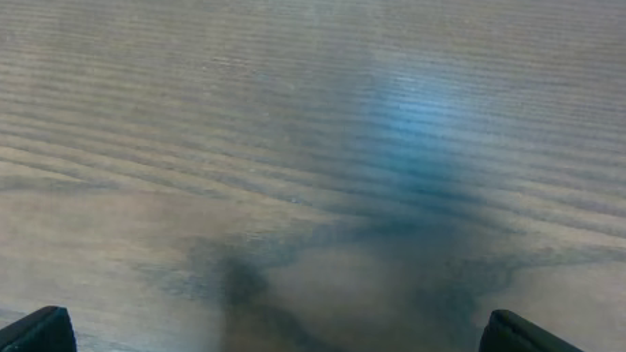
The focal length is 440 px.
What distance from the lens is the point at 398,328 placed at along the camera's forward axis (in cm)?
18.1

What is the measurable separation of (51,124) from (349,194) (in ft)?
0.508

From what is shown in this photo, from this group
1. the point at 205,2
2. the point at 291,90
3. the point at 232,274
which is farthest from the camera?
the point at 205,2

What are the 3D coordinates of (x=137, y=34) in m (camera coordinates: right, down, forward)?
(-0.099, -0.080, 0.241)

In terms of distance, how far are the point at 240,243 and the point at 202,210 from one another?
0.024 metres

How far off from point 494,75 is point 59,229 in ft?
0.739

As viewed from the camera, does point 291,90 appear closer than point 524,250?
No

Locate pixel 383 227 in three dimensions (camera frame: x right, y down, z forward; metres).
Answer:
(0.031, 0.022, 0.198)

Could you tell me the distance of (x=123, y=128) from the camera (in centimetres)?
21.5

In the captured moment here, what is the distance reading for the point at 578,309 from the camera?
18.7cm

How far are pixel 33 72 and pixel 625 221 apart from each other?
29.9 cm

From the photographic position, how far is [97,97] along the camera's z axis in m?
0.223

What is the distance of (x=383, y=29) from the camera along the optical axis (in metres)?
0.246

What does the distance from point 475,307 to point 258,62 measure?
0.156 meters

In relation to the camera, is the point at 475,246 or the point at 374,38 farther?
the point at 374,38

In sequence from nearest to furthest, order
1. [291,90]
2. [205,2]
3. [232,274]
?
[232,274] → [291,90] → [205,2]

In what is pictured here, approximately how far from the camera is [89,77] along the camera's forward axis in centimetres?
22.8

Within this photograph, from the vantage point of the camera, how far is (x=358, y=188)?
206 millimetres

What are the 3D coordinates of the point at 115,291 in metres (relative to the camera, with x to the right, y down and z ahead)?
(-0.084, 0.049, 0.181)

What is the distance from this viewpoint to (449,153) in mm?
215

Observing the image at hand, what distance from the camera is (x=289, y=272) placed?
0.618 feet

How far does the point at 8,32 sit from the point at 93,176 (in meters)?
0.116

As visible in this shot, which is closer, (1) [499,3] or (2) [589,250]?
(2) [589,250]
